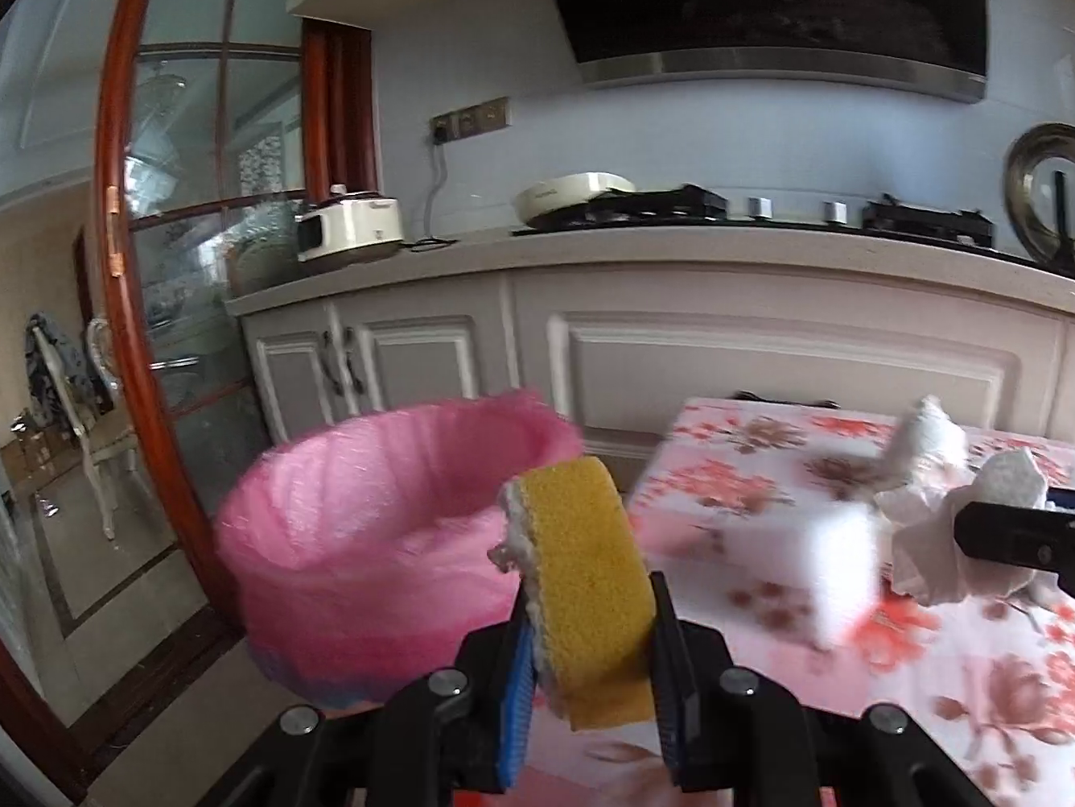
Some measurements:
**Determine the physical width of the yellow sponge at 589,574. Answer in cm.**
Roughly 2.8 centimeters.

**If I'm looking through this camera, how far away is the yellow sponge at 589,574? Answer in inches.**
Roughly 4.2 inches from the viewpoint.

